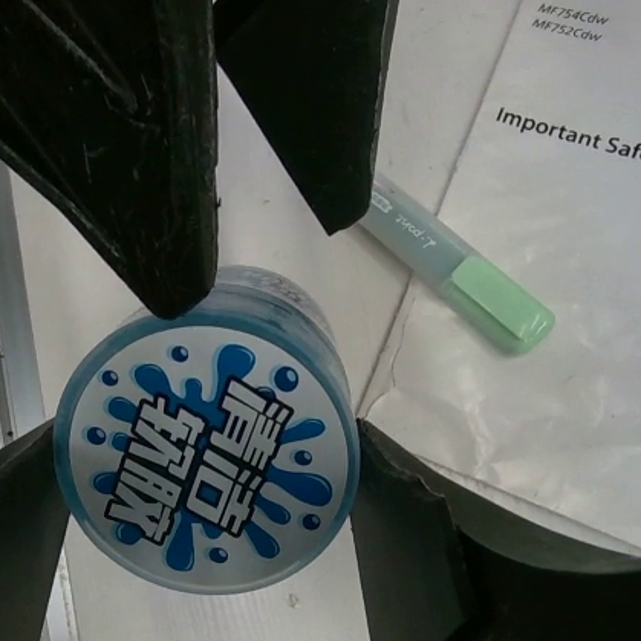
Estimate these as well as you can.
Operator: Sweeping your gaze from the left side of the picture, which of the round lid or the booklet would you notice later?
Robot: the booklet
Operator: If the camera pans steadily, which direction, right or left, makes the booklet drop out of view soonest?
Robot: left
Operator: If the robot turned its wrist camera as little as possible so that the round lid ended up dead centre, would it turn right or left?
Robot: left
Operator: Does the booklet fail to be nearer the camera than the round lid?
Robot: yes
